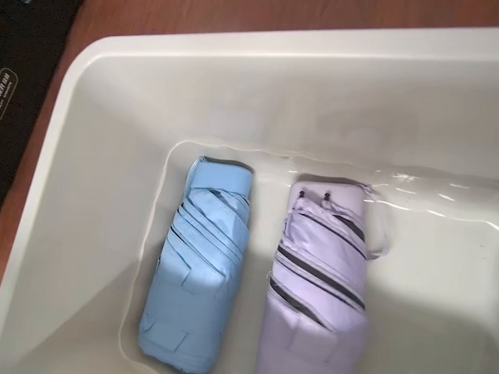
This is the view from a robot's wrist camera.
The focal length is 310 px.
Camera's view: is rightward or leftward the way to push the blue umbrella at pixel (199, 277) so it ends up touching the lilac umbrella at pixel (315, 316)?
Rightward
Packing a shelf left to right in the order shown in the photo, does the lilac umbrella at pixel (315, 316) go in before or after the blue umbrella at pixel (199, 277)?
After
